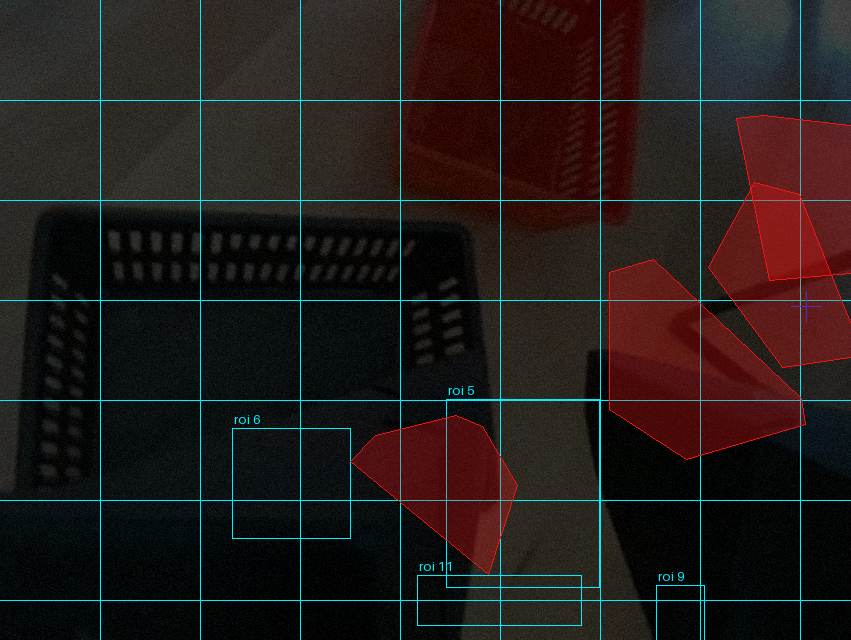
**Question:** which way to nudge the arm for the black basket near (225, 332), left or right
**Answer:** left

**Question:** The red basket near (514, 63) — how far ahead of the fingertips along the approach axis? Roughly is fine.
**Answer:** 318 mm

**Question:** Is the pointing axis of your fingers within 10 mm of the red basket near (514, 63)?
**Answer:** no

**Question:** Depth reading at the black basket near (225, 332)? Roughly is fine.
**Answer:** 292 mm

